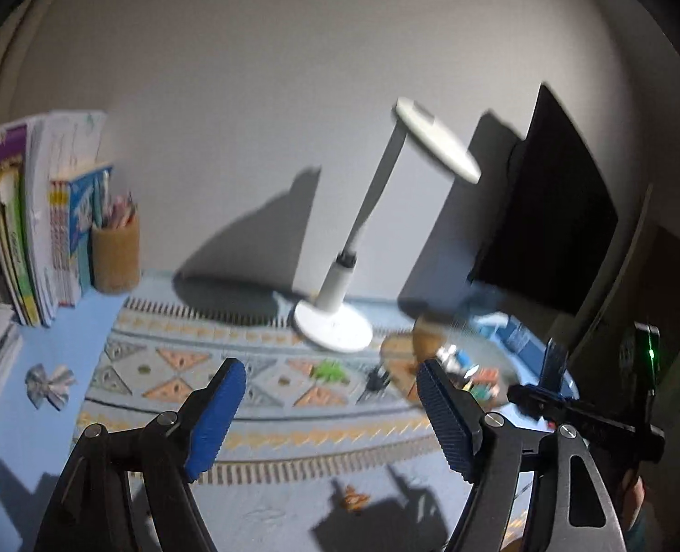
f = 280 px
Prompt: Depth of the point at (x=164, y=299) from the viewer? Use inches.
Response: 16.4 inches

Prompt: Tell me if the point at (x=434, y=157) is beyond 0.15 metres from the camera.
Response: yes

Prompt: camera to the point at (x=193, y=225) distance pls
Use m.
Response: 0.451 metres

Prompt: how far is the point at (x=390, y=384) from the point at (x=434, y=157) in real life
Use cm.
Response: 35.8 centimetres

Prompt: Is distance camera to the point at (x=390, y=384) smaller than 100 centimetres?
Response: yes

